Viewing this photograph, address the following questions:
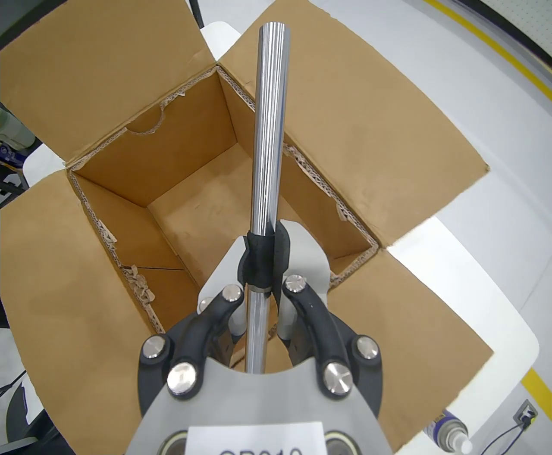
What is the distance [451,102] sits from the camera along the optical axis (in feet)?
3.621

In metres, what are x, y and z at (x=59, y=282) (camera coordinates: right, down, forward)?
(-0.213, 0.052, 0.203)

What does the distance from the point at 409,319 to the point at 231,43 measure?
63.7 centimetres

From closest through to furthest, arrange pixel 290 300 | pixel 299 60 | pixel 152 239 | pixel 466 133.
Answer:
pixel 290 300 → pixel 299 60 → pixel 152 239 → pixel 466 133

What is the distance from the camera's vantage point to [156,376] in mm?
64

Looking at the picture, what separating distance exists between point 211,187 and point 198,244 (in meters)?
0.110

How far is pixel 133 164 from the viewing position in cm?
29.7

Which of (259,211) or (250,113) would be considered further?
(250,113)

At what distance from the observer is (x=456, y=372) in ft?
0.551

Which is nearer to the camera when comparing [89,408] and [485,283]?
[89,408]

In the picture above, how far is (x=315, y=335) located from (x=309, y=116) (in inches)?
8.88

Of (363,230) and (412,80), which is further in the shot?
(412,80)

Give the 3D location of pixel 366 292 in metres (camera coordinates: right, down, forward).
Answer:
(0.094, 0.062, 0.202)

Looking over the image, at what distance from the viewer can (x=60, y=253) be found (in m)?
0.211

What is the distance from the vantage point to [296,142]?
0.755 feet

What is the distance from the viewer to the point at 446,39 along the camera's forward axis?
1197 millimetres

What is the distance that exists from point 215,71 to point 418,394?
40.6 cm

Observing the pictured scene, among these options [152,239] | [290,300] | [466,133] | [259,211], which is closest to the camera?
[290,300]

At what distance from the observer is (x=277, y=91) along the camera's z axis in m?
0.102

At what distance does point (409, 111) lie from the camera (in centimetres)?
19.8

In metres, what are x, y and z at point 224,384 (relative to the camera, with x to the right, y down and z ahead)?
(-0.012, 0.043, 0.059)

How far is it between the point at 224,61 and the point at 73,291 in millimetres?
311

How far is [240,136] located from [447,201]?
1.026 feet
